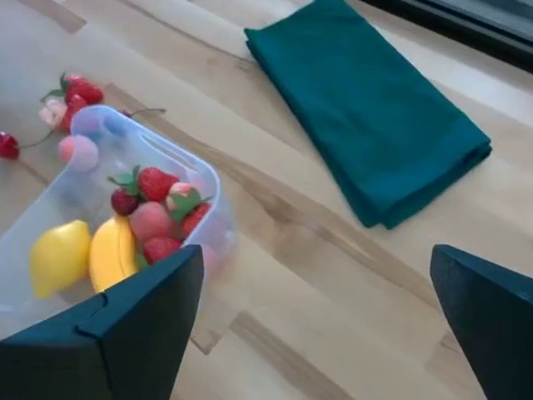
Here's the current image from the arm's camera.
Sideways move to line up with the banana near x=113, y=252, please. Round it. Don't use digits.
Fifteen centimetres left.
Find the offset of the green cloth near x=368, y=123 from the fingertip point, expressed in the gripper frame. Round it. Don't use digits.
Five centimetres right, then one centimetre up, then twenty-three centimetres forward.
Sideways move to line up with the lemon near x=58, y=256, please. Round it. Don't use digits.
Nineteen centimetres left.
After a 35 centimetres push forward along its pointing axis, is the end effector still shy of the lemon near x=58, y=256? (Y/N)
N.
